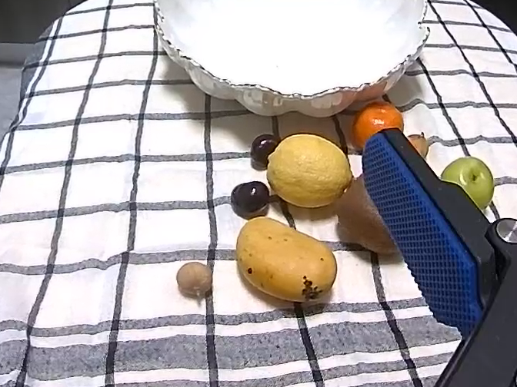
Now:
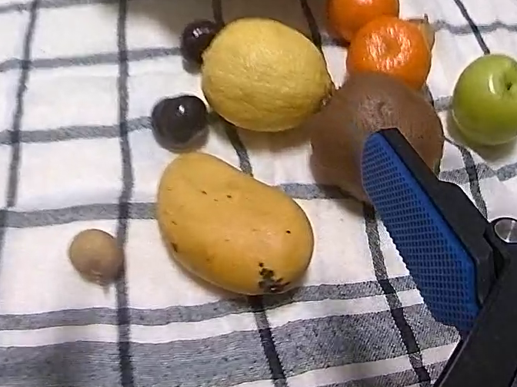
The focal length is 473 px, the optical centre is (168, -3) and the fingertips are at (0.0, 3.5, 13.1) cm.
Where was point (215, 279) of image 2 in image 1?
[273, 291]
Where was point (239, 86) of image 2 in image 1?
[293, 175]
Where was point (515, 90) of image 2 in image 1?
[479, 180]
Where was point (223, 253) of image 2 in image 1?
[280, 272]
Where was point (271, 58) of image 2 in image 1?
[314, 158]
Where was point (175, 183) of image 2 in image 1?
[249, 232]
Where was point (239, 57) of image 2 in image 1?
[294, 157]
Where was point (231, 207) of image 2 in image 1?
[286, 245]
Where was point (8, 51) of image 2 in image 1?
[123, 148]
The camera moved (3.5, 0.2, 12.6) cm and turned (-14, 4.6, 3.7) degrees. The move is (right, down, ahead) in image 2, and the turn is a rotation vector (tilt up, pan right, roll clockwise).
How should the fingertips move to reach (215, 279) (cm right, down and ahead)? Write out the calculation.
Match in image 1: (273, 291)
Lens distortion: too large to triangulate
Depth ≈ 16.0 cm
Right of the camera ≈ 1.8 cm
Down from the camera ≈ 11.1 cm
From the fingertips = (right, down, depth) - fingertips = (1.8, 11.1, 16.0) - (0.0, 3.5, 13.1) = (1.8, 7.6, 2.9) cm
Would closing now pinch that exact spot? no
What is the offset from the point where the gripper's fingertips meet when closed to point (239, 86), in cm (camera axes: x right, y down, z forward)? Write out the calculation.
Match in image 1: (293, 175)
Lens distortion: too large to triangulate
Depth ≈ 21.0 cm
Right of the camera ≈ 3.2 cm
Down from the camera ≈ 4.1 cm
From the fingertips = (right, down, depth) - fingertips = (3.2, 4.1, 21.0) - (0.0, 3.5, 13.1) = (3.2, 0.6, 7.9) cm
Would closing now pinch that exact spot? no
